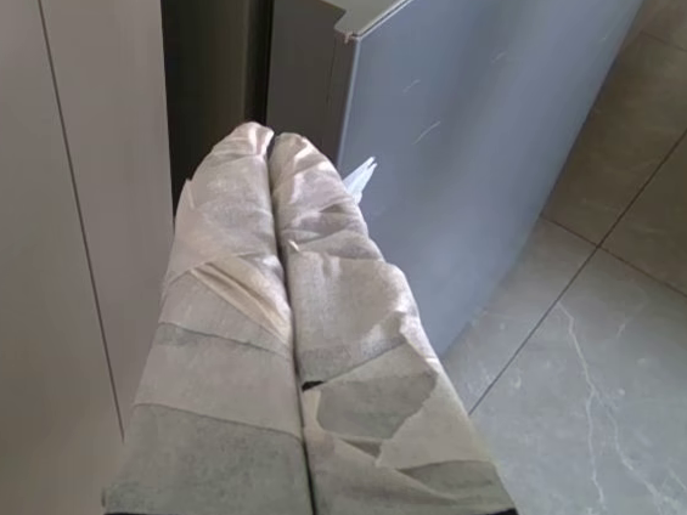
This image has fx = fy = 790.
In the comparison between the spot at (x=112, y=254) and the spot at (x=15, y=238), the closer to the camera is the spot at (x=15, y=238).
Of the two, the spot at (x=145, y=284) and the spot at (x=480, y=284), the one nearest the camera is the spot at (x=145, y=284).
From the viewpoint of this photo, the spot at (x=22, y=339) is 42.3 centimeters away.
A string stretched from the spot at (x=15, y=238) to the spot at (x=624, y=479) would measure 100.5 centimeters.
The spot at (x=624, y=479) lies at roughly 117.0 centimeters from the camera.
